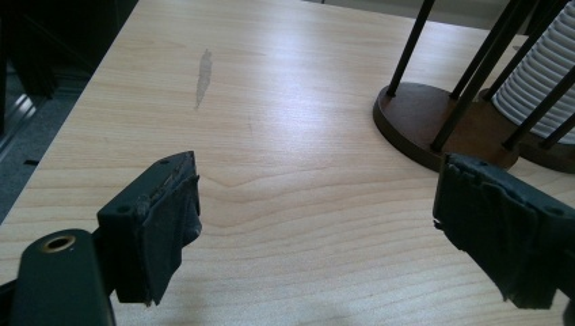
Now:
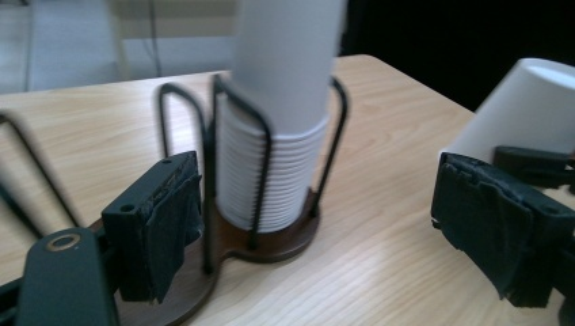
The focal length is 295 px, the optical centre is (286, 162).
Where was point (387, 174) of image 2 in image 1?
out of view
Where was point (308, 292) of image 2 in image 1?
out of view
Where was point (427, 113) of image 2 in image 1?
out of view
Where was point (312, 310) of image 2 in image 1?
out of view
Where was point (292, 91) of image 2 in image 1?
out of view
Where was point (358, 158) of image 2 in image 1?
out of view
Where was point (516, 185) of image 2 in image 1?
on the gripper
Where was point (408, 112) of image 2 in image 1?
out of view
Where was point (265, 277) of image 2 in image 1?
[557, 180]
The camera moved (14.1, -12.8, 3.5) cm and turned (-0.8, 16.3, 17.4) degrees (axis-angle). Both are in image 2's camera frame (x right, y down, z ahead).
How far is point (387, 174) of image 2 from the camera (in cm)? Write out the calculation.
Same point in image 1: out of view, so can't triangulate
Depth by eye ≈ 34.3 cm
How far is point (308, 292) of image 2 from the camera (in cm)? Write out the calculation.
Same point in image 1: out of view, so can't triangulate
Depth by eye ≈ 22.0 cm
